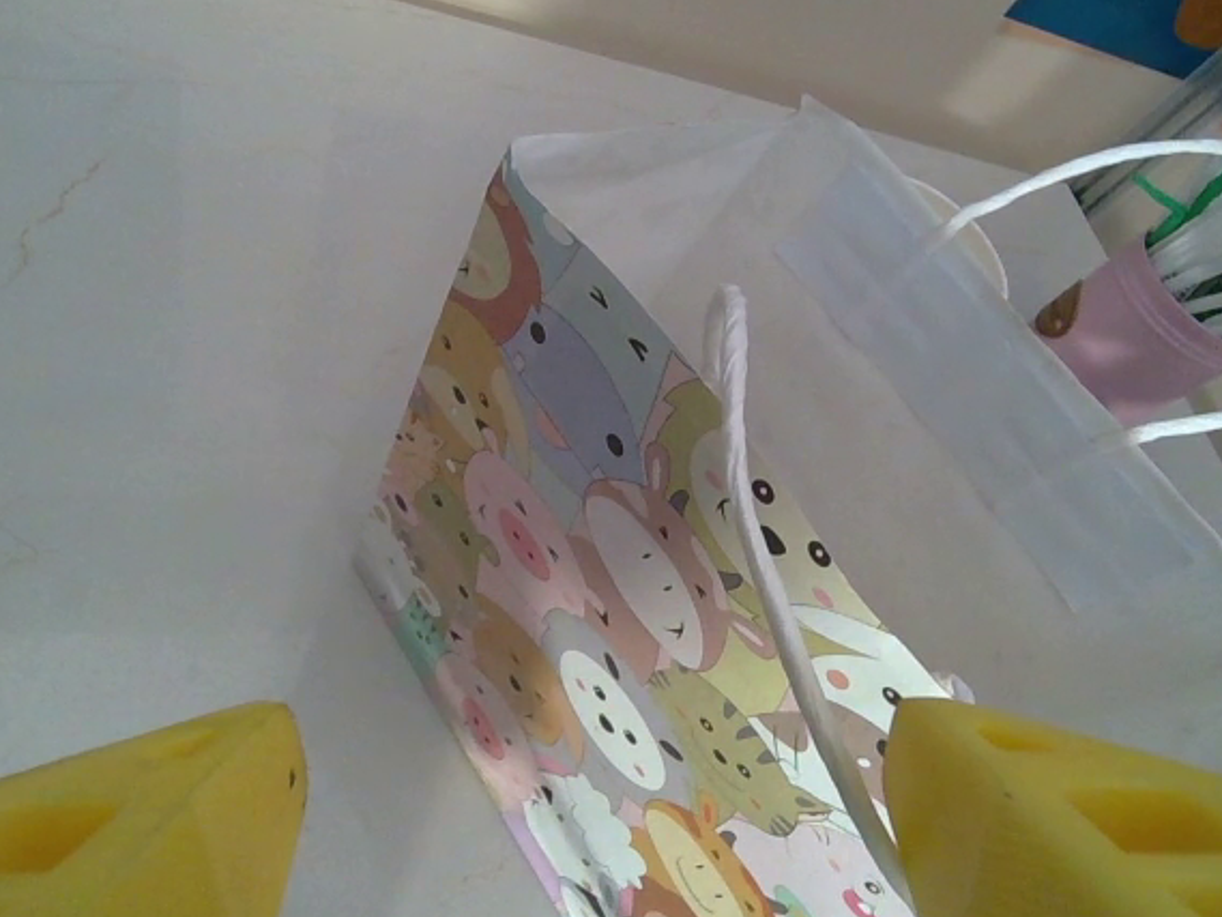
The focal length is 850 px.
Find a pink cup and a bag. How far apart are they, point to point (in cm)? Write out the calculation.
Pink cup: at (1117, 327), depth: about 55.6 cm
Bag: at (553, 563), depth: about 25.5 cm
Offset across the image: about 38.1 cm
Depth offset = 55.6 - 25.5 = 30.1 cm
Total distance = sqrt(offset across the image^2 + depth offset^2) = sqrt(38.1^2 + 30.1^2) = 48.6 cm
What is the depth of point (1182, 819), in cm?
6.9
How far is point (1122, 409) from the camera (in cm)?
58.6
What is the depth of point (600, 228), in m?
0.257
